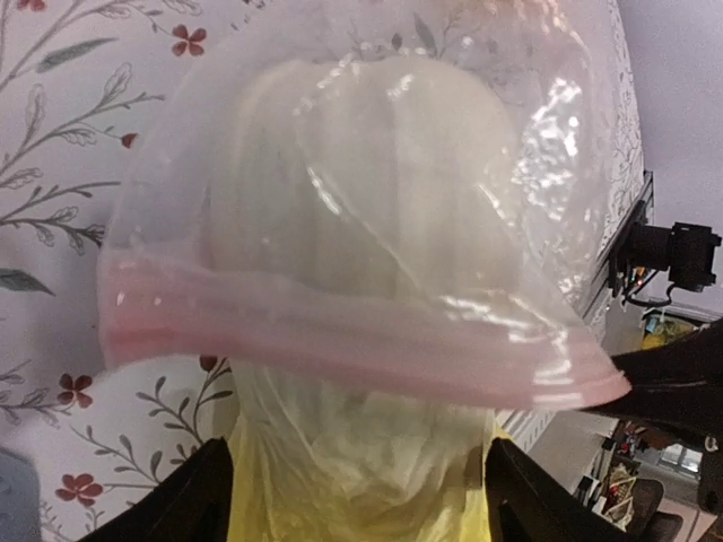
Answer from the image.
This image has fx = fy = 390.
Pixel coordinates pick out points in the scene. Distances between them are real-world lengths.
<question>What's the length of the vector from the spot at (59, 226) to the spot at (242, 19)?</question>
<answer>approx. 10 cm</answer>
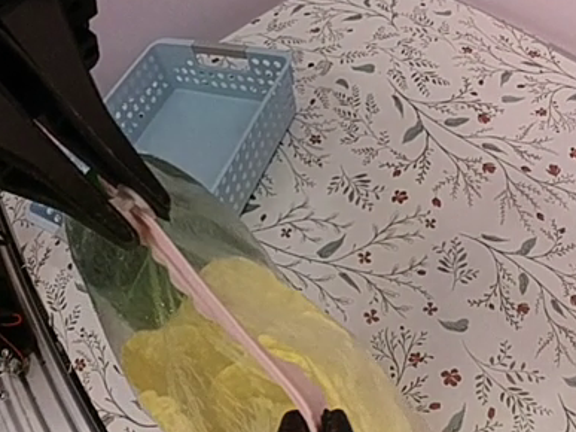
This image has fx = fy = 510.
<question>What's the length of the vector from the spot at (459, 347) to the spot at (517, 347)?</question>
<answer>approx. 5 cm</answer>
